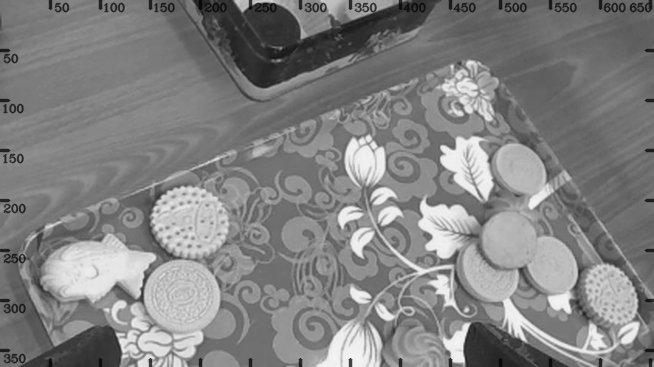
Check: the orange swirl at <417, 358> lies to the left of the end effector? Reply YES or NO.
NO
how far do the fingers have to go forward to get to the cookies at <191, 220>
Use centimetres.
17.5 centimetres
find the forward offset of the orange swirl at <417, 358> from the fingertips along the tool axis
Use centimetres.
11.3 centimetres
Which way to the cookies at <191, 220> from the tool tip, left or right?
Left
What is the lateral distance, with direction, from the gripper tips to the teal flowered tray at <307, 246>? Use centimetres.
Right: 1.0 centimetres
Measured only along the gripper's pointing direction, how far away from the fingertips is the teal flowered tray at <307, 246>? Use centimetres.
18.0 centimetres
